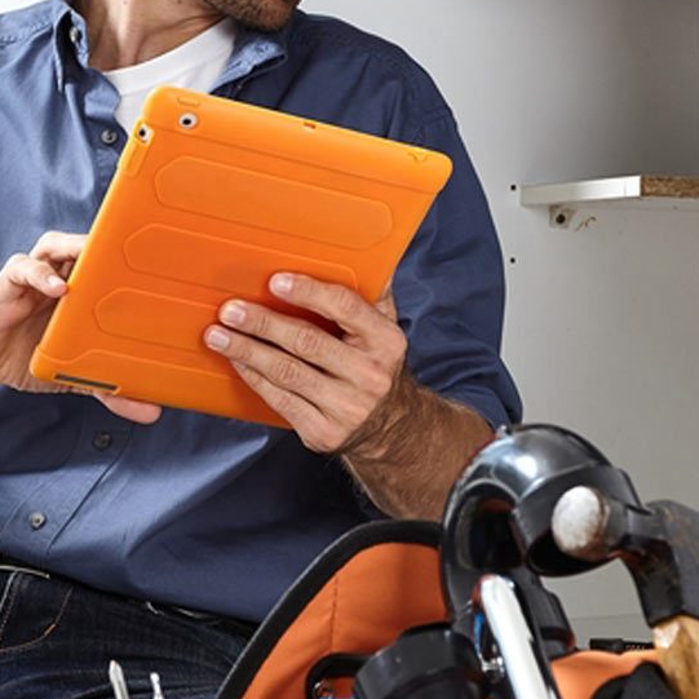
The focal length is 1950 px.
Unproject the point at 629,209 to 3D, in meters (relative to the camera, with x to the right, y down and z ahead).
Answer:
(0.27, -0.13, 1.87)

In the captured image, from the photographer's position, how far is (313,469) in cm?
154

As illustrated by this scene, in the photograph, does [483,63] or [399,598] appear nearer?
[399,598]

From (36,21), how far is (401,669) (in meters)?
1.05

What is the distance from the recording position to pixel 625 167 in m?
1.89

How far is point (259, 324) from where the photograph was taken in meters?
1.27

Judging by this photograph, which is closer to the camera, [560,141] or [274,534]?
[274,534]

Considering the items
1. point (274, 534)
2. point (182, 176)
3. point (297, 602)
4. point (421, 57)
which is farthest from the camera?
point (421, 57)

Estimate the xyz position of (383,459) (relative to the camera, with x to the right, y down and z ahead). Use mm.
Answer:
(24, 78, 1379)

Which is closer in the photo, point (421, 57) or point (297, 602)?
point (297, 602)

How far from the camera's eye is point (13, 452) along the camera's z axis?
5.15 feet

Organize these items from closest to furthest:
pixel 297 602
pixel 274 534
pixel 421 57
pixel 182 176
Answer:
pixel 297 602, pixel 182 176, pixel 274 534, pixel 421 57

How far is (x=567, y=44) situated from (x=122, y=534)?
0.68m

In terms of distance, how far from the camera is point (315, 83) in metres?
1.60

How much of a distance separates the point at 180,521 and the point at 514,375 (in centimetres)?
44

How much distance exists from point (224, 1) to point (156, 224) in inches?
18.1

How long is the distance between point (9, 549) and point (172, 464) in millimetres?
145

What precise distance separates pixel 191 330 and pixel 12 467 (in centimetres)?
35

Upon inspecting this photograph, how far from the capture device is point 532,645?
0.79m

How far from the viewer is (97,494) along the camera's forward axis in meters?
1.52

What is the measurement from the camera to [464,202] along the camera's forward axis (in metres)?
1.58

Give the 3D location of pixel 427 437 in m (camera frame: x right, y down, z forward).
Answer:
(0.06, 0.06, 1.39)

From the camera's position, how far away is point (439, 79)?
70.9 inches
